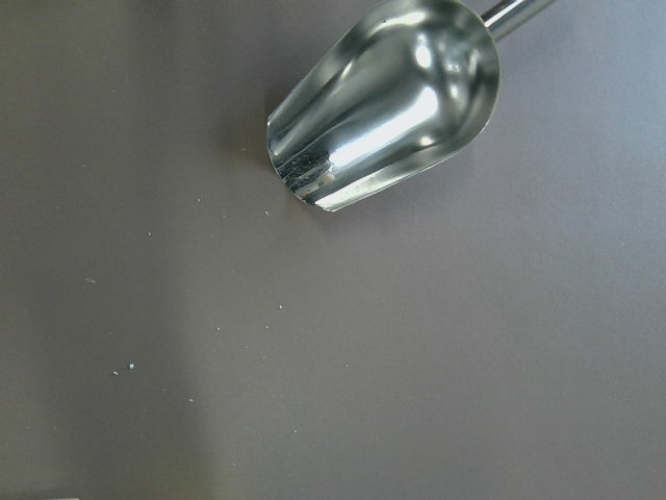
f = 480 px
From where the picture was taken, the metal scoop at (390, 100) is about twenty-nine centimetres away.
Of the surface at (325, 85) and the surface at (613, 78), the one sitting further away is the surface at (613, 78).
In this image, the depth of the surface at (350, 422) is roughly thirty-three centimetres.
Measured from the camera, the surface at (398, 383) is thirty-four centimetres away.
